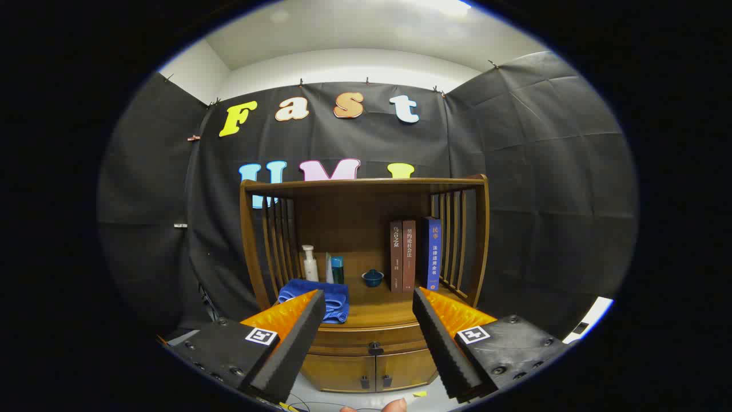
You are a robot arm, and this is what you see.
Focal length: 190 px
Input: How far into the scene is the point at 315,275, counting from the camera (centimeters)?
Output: Around 57.6 centimeters.
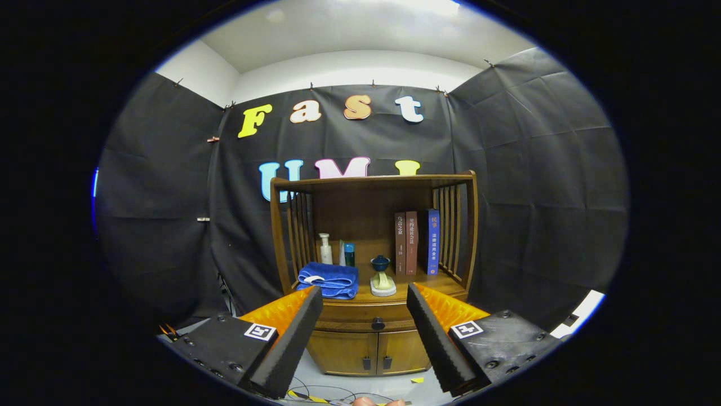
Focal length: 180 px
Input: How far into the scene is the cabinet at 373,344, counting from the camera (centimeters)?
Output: Around 44.9 centimeters.
